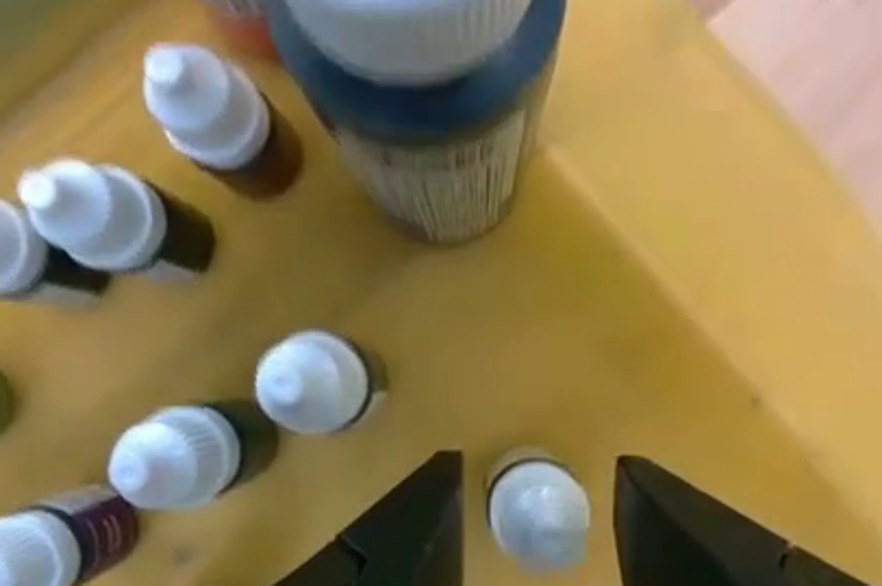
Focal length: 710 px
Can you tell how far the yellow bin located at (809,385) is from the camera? 6.1 in
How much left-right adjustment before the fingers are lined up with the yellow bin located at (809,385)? right by 2.4 in
